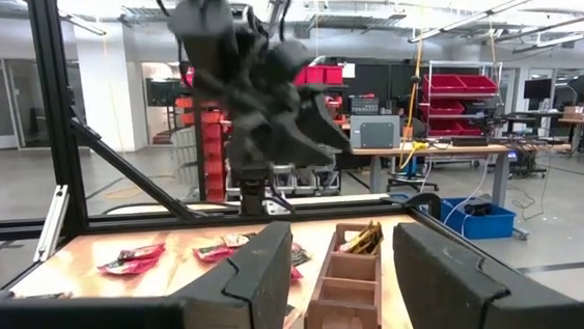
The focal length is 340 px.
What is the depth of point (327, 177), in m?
2.294
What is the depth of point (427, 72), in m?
4.651
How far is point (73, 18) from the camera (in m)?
4.303
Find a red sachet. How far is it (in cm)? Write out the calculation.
Pixel: (119, 268)
Edge pixels: (98, 269), (153, 265)
Size in pixels = sqrt((153 - 98)^2 + (269 - 265)^2) = 55 px
Actual size: about 8.5 cm
Distance = focal length * actual size / size in pixels = 340 * 8.5 / 55 = 52.5 cm
